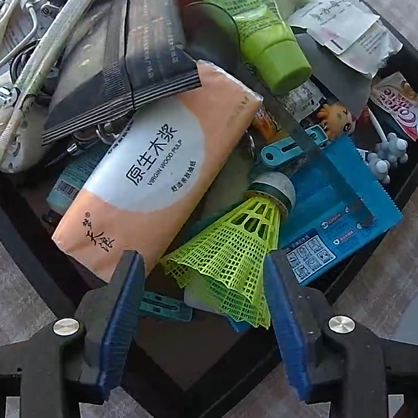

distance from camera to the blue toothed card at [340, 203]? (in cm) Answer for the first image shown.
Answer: 19 cm
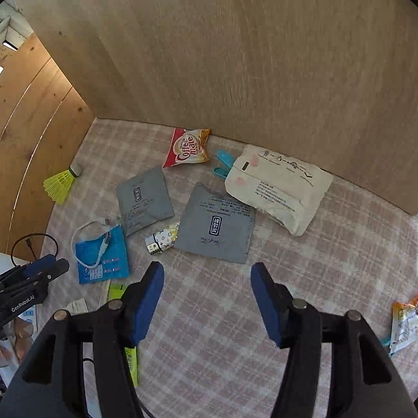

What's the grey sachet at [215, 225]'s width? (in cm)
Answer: 7 cm
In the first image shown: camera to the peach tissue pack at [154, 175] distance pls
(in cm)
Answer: 13 cm
